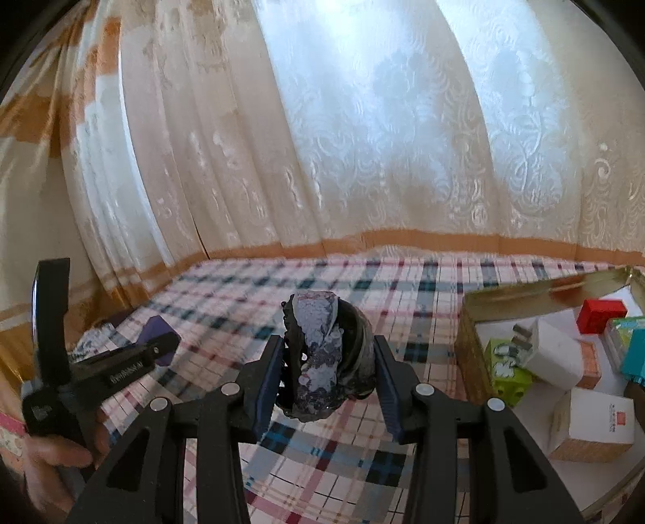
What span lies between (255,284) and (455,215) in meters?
0.324

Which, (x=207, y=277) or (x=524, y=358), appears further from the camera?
(x=207, y=277)

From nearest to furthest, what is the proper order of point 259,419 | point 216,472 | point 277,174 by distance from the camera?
point 216,472 → point 259,419 → point 277,174

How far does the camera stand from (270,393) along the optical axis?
0.083 m

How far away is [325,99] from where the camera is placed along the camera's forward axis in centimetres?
28.1

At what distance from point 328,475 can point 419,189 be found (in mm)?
345

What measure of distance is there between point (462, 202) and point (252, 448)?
364mm

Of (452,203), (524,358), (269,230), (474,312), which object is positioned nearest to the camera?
(524,358)

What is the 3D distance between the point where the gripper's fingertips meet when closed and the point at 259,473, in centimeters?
11.3

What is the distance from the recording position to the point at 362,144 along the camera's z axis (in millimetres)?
323

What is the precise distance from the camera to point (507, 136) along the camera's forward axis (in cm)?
21.3

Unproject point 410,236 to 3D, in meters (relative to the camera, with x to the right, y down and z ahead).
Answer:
(0.132, -0.064, 0.365)

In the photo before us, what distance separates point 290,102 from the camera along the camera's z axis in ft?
0.917

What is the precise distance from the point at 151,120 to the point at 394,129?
0.513 m

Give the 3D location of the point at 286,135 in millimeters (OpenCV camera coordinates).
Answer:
(-57, -209, 316)

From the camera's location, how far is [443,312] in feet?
0.793

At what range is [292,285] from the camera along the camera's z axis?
367mm

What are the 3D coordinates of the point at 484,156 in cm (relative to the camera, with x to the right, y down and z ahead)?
(20.2, -15.5, 23.9)

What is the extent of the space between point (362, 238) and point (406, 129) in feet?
0.611

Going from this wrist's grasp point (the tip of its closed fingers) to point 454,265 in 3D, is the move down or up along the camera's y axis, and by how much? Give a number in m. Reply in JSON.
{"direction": "up", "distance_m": 0.054}

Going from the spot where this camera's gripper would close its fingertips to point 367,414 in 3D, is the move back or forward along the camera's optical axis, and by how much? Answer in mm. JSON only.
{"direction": "forward", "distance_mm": 35}

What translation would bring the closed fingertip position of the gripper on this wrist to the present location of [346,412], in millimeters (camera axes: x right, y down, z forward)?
(15, 66, 40)

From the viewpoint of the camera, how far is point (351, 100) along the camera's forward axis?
292 mm

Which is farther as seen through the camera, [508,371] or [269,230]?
[269,230]

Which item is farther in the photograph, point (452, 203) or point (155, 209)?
point (155, 209)

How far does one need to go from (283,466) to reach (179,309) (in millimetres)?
335

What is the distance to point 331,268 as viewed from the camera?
383mm
